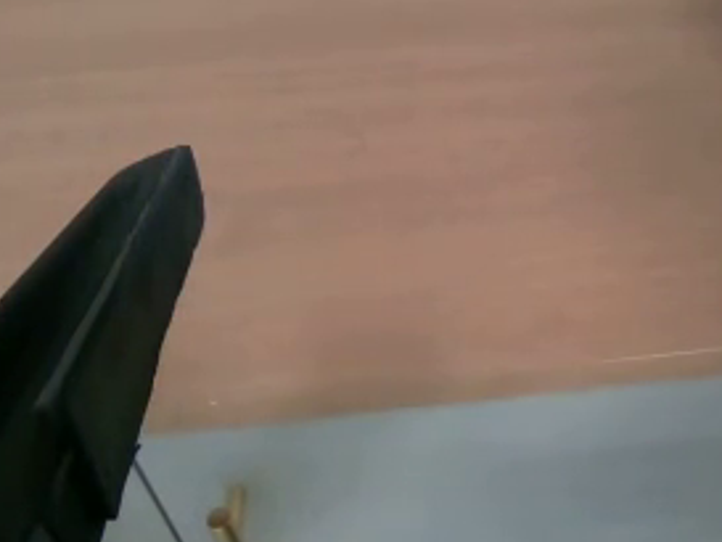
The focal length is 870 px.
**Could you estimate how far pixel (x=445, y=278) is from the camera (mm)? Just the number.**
352

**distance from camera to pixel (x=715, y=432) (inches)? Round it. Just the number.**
15

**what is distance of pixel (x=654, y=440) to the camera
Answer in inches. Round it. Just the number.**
15

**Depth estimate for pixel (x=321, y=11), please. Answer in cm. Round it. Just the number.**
50

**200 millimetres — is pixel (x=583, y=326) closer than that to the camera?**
No

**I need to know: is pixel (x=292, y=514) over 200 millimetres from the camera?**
Yes

